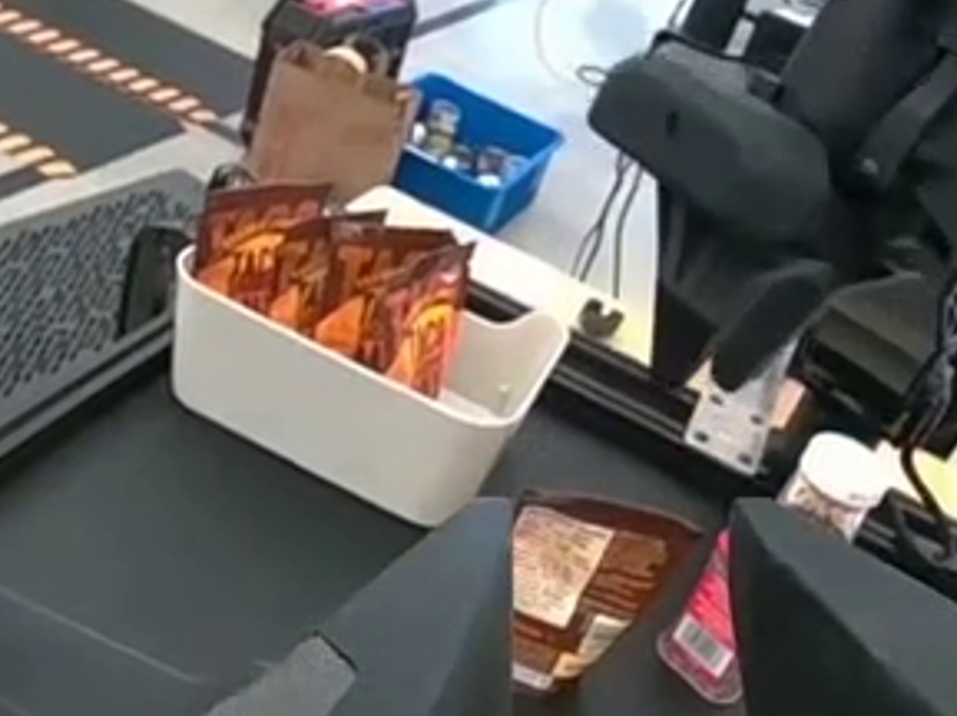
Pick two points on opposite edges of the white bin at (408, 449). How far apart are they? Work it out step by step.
Actual span ~ 18.8 cm
Opposite edges: (172, 362), (517, 426)
Apparent span = sqrt((517 - 172)**2 + (426 - 362)**2) = 351 px
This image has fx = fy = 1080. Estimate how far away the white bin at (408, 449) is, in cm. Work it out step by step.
Depth = focal length * actual span / apparent span = 1080 * 18.8 / 351 = 57.8 cm
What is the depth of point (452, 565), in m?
0.089
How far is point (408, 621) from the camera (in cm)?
7.8
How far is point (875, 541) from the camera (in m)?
0.677
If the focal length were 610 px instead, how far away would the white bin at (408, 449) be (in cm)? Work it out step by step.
Depth = focal length * actual span / apparent span = 610 * 18.8 / 351 = 32.7 cm
